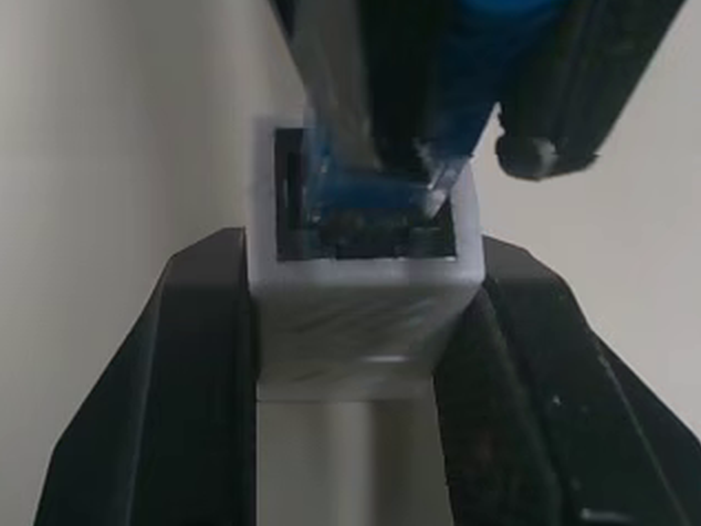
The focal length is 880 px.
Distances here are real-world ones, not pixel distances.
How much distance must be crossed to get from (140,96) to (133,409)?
6.3 cm

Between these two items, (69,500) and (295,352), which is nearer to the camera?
(69,500)

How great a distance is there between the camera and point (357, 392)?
0.321ft

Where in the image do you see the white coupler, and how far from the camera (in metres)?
[361,308], 0.079 metres

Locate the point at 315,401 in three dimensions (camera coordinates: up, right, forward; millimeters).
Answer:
(-15, -4, 100)

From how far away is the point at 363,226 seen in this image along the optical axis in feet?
0.248

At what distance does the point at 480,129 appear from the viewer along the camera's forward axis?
2.41 inches

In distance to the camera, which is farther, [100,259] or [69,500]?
[100,259]

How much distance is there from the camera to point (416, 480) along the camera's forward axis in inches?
3.88

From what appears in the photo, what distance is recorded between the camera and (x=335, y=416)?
100 mm

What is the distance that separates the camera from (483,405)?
75 millimetres

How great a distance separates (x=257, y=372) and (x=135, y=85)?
1.91 inches

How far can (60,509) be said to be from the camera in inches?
2.39

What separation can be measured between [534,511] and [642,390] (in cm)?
1.3

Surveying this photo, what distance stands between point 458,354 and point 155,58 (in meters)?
0.064

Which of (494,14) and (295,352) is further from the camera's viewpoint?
(295,352)

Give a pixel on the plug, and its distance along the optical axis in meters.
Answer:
[372,191], 0.070 meters

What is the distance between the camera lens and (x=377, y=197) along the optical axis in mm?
71

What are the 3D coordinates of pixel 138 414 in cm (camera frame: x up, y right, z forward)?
(-1.1, -1.6, 6.5)
